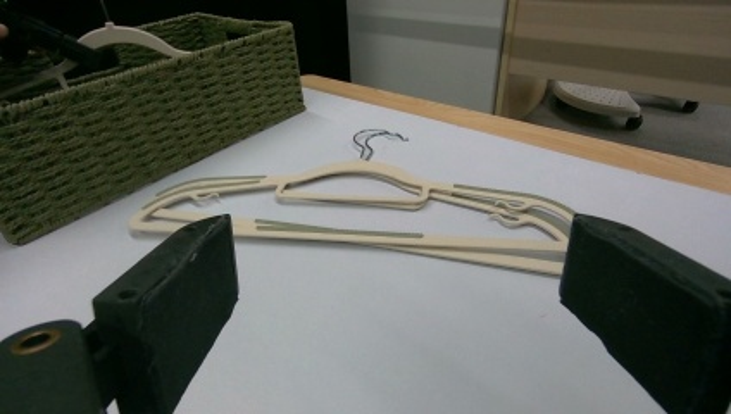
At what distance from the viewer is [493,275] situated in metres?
0.28

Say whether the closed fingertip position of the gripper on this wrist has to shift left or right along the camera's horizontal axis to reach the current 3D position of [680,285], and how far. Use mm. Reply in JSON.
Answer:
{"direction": "right", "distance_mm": 46}

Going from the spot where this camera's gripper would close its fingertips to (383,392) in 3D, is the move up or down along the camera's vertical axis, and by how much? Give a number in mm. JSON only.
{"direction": "down", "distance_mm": 102}

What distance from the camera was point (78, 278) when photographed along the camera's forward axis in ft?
1.03

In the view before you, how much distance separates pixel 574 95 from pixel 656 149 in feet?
1.35

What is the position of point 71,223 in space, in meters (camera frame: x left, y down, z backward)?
(0.300, 0.017, -0.381)

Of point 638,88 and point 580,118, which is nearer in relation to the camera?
point 638,88

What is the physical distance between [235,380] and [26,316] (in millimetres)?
189

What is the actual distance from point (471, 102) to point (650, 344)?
161.9cm

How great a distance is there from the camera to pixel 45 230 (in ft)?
1.20

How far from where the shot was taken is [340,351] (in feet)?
0.79

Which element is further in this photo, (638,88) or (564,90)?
(564,90)

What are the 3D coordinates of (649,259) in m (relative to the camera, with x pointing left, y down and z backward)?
(-0.055, 0.010, -0.072)

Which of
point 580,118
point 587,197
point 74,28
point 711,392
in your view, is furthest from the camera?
point 580,118

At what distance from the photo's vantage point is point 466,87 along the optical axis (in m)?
1.55

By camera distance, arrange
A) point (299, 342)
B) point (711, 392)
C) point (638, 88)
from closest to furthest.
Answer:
point (711, 392)
point (299, 342)
point (638, 88)

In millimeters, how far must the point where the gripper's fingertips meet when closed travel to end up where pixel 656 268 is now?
63

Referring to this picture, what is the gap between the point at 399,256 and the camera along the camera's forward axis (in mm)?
306

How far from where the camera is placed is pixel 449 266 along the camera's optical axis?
11.53 inches

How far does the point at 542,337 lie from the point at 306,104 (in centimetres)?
46.6

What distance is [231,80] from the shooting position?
0.46m

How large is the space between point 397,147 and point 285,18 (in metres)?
1.13

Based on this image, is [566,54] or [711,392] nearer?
[711,392]

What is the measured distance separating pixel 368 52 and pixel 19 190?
61.04 inches

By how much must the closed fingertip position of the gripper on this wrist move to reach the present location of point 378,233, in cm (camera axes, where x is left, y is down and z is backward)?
(-0.3, 1.7, -20.9)

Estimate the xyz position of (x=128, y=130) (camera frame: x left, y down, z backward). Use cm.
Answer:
(24.8, -8.0, -39.1)

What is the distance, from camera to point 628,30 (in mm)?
1151
